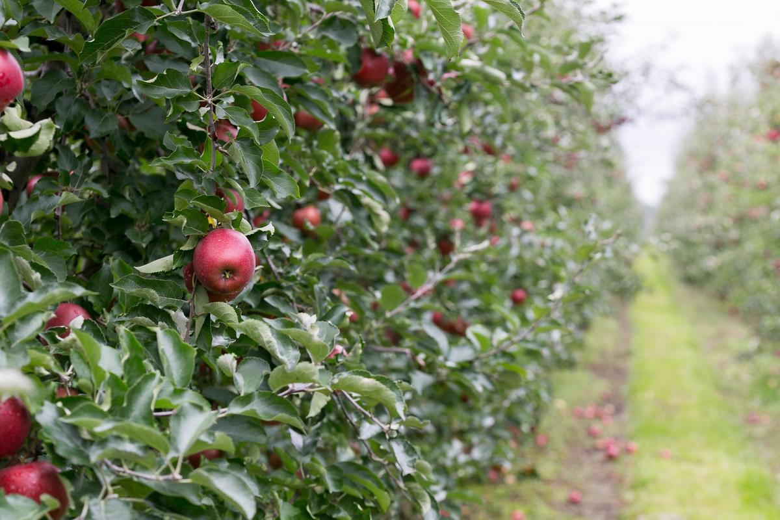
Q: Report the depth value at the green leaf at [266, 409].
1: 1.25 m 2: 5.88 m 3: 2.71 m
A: 1
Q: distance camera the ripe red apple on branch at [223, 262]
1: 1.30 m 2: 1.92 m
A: 1
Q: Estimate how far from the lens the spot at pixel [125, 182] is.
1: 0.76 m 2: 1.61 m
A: 2
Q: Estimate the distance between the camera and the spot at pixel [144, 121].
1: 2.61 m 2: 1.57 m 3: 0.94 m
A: 2
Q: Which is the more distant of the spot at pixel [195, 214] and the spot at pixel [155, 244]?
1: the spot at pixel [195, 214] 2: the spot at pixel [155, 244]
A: 2
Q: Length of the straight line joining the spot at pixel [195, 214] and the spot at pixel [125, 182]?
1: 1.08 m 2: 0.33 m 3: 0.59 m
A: 2
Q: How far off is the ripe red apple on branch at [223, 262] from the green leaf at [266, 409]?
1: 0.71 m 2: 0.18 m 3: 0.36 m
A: 2
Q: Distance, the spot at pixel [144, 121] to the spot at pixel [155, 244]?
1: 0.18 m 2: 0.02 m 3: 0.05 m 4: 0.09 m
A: 1
